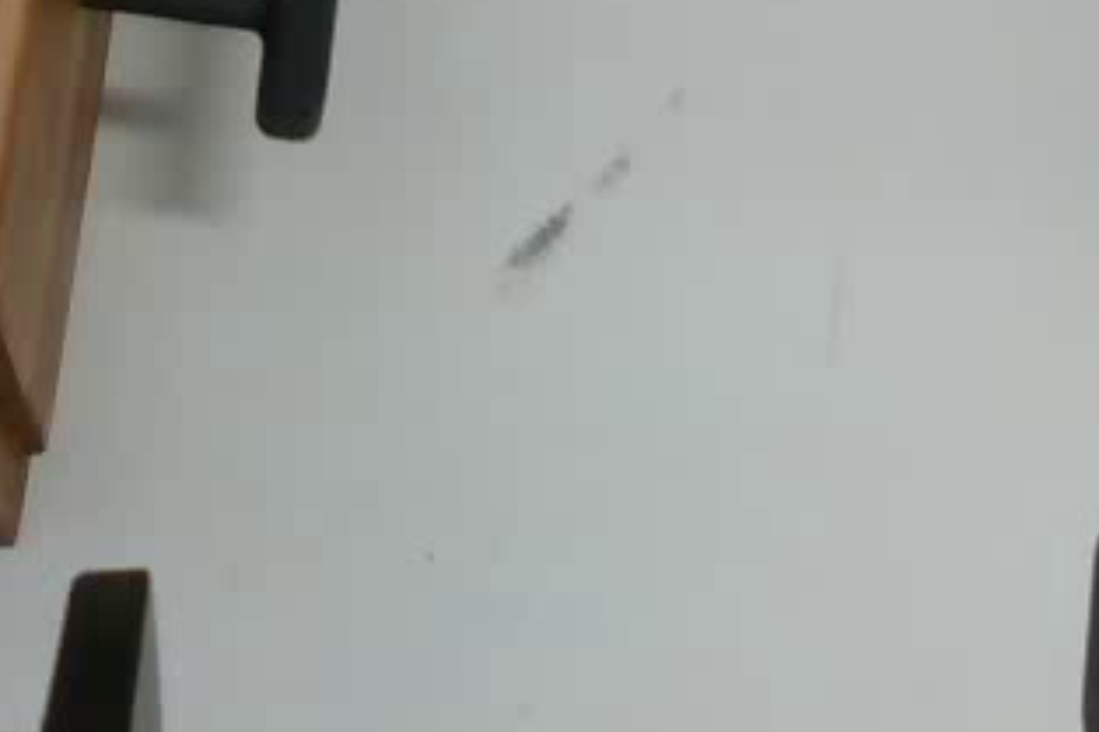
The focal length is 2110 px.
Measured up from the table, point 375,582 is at 0 inches.
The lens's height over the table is 18 inches.
